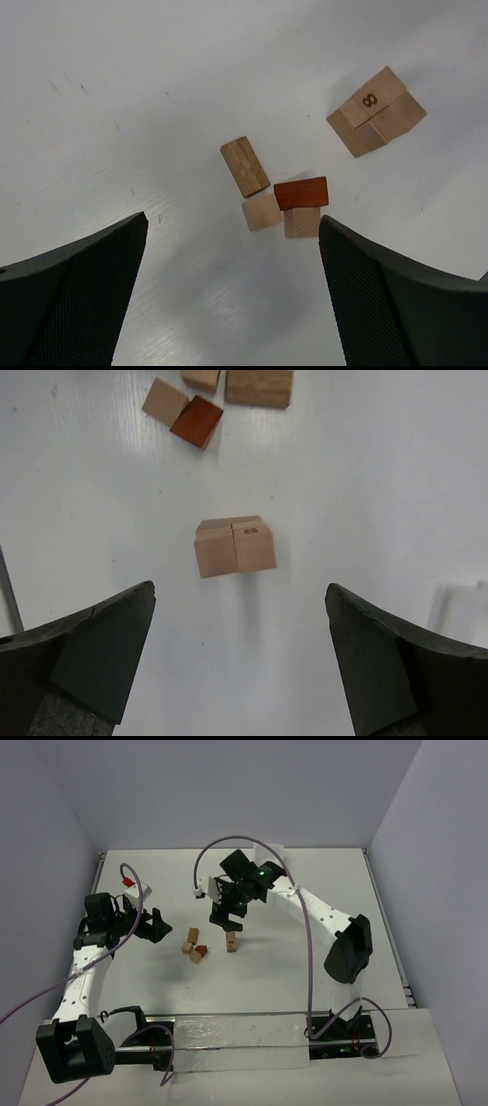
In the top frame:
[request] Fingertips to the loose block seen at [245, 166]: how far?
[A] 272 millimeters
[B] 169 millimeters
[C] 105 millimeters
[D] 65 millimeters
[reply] B
